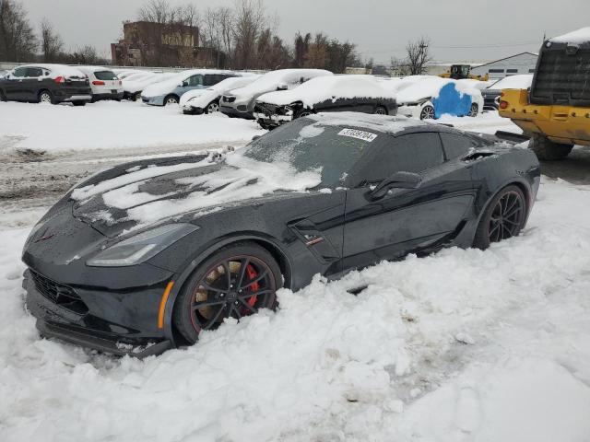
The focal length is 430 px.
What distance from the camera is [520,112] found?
7.23 m

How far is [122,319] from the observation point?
2.39 meters

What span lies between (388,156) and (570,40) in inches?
224

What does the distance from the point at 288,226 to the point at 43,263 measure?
4.82 feet

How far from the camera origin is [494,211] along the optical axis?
4086 mm

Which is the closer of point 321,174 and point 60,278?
point 60,278

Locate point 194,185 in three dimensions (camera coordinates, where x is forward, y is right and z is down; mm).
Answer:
(3201, -737, -261)

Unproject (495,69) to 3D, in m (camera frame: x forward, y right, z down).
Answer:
(66.94, 30.88, -23.36)

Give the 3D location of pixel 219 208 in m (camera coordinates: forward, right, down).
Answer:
(2.66, -0.46, -0.08)

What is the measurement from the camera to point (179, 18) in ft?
142

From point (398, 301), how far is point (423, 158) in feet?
4.25

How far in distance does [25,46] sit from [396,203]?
5082cm

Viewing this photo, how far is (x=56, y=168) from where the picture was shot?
22.8 ft

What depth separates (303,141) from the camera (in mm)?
3707

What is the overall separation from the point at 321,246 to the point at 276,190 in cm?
51

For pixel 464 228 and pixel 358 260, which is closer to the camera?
pixel 358 260

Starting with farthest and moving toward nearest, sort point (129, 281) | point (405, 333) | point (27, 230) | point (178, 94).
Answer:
point (178, 94)
point (27, 230)
point (405, 333)
point (129, 281)

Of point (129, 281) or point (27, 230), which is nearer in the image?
point (129, 281)

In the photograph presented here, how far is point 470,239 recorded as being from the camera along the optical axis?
12.9 ft

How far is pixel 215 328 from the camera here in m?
2.70

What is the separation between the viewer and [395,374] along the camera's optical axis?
2465mm

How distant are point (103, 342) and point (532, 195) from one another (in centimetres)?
408

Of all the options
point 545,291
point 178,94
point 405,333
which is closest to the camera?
point 405,333
